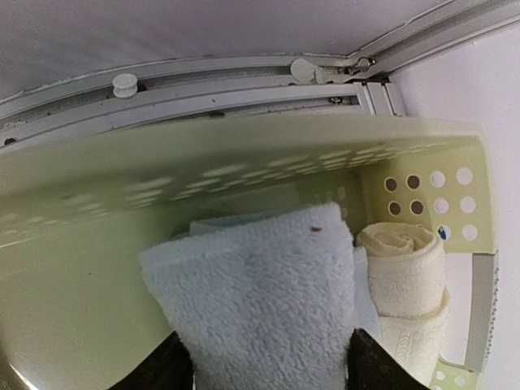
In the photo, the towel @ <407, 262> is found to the right of the gripper.
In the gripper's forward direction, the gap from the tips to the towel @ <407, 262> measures 2.1 centimetres.
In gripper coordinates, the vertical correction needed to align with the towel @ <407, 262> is 2.2 centimetres up.
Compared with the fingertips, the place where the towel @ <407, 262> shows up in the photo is higher.
